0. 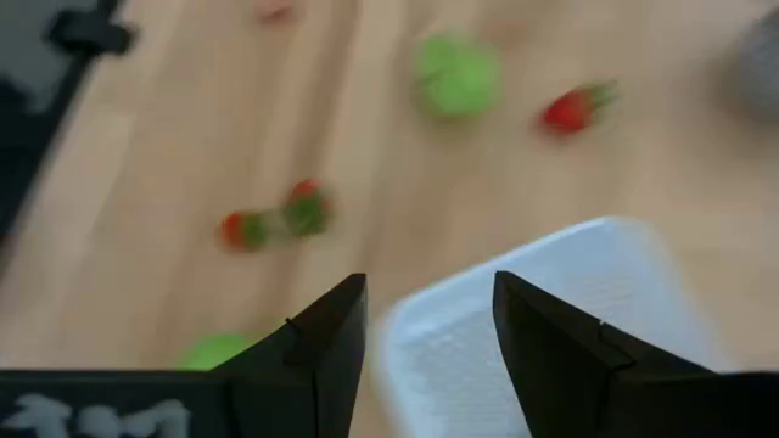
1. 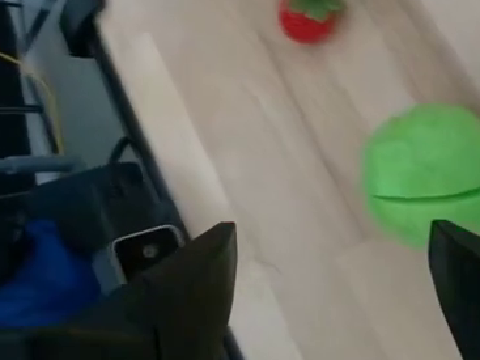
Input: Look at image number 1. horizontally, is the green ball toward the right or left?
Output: Right
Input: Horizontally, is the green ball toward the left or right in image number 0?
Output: Left
